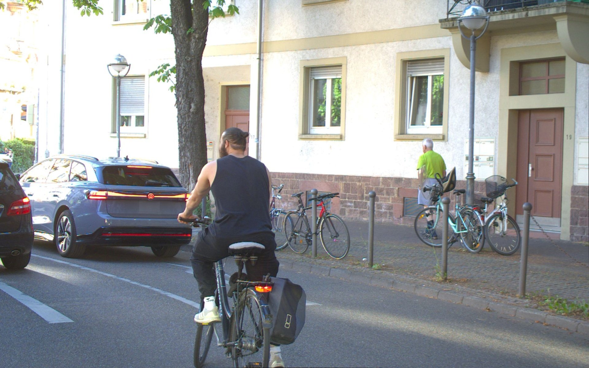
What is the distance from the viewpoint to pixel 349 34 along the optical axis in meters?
23.0

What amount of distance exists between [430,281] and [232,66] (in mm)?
13719

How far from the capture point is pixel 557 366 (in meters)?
8.28

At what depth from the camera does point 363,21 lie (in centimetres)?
2272

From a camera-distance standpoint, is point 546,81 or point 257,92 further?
point 257,92

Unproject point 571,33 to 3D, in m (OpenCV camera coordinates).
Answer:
(4.58, -2.39, 17.24)

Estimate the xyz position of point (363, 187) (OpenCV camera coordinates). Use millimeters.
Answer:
(1524, 146, 22712)

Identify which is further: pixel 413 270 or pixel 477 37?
pixel 477 37

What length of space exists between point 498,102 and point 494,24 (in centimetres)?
366

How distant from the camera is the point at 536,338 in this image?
950cm

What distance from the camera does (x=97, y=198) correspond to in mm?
15095

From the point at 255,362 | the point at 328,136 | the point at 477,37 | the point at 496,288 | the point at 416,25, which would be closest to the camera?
the point at 255,362

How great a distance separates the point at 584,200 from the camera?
17.8 meters

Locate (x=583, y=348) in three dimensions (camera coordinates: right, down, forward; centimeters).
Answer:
(252, 144, 909)

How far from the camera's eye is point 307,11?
2410 cm

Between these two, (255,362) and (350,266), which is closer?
(255,362)

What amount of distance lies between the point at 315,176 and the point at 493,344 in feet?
48.5

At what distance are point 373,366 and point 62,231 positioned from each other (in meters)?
9.00

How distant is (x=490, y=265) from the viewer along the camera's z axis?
579 inches

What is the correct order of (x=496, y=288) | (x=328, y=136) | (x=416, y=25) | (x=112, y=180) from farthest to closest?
(x=328, y=136) → (x=416, y=25) → (x=112, y=180) → (x=496, y=288)

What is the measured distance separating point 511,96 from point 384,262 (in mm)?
5815

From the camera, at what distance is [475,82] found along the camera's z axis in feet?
66.2

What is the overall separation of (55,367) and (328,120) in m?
17.0
